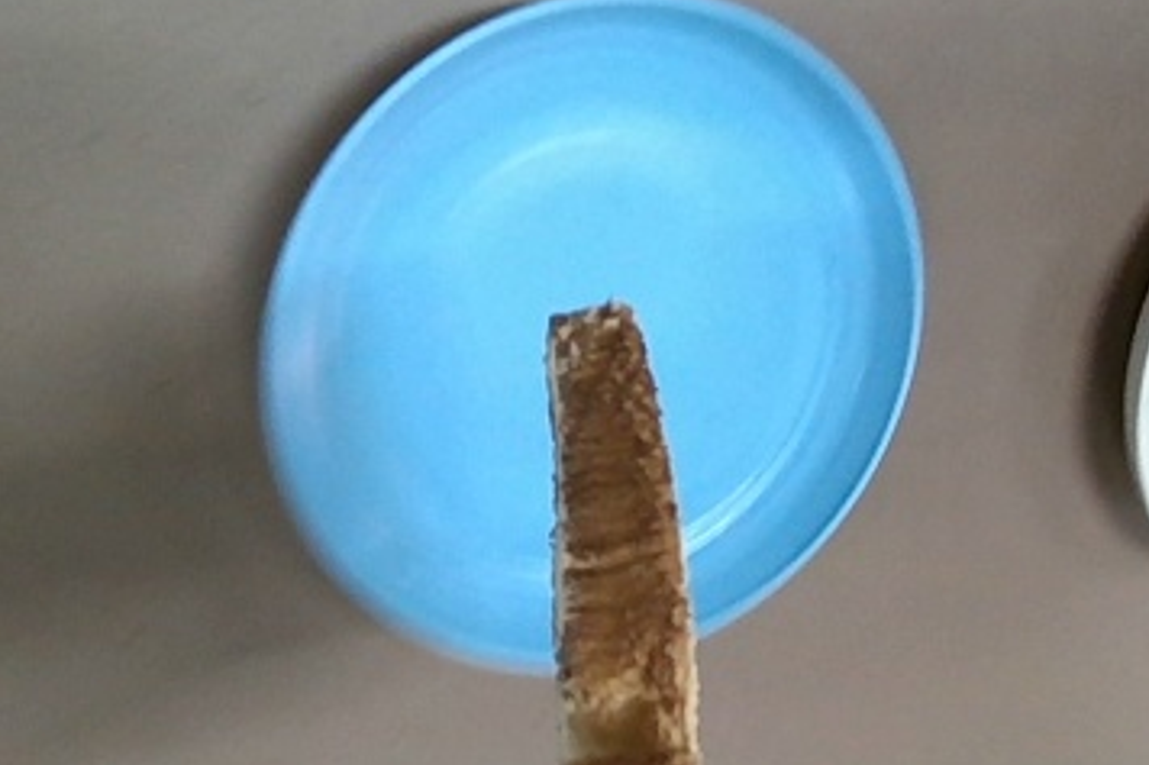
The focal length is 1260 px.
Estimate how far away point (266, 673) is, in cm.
36.8
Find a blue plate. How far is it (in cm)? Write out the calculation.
Pixel: (650, 146)
Opposite edges: (262, 401), (918, 247)
Apparent size = sqrt((918 - 262)^2 + (401 - 247)^2) = 674 px
Real size: about 20.2 cm
Distance from the camera = focal length * real size / apparent size = 1260 * 20.2 / 674 = 37.8 cm
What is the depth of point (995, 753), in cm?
53.8
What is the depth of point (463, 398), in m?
0.356
